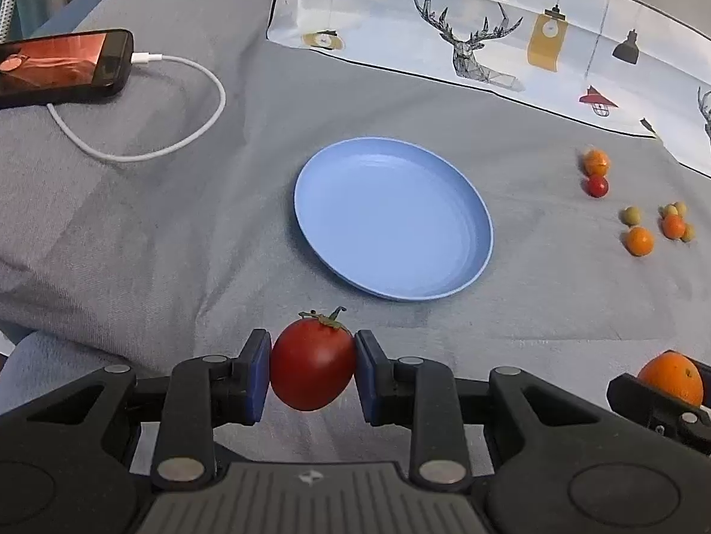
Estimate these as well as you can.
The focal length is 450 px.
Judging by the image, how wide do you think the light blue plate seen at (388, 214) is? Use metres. about 0.197 metres
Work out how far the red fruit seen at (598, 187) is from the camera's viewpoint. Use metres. about 0.499 metres
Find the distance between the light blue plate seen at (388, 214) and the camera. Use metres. about 0.435 metres
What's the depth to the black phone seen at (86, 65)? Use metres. about 0.263 metres
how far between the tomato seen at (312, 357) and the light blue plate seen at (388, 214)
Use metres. about 0.316 metres
